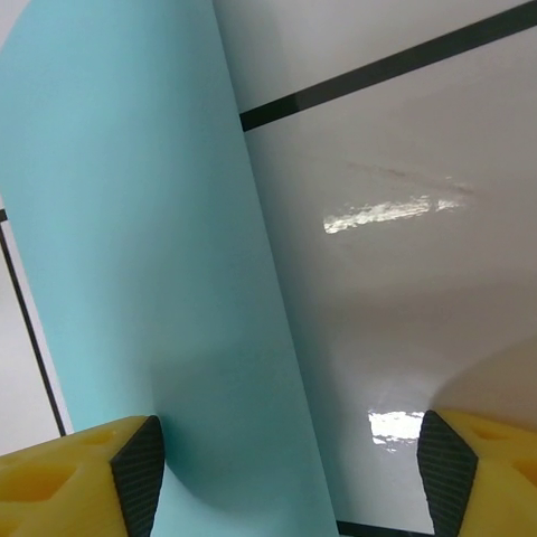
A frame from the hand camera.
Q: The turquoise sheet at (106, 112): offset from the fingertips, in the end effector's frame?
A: 46 millimeters left / 59 millimeters up / 50 millimeters forward
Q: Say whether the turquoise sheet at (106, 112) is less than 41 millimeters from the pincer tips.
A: no
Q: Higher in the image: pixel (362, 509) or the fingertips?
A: the fingertips
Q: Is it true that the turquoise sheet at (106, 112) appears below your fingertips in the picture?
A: no
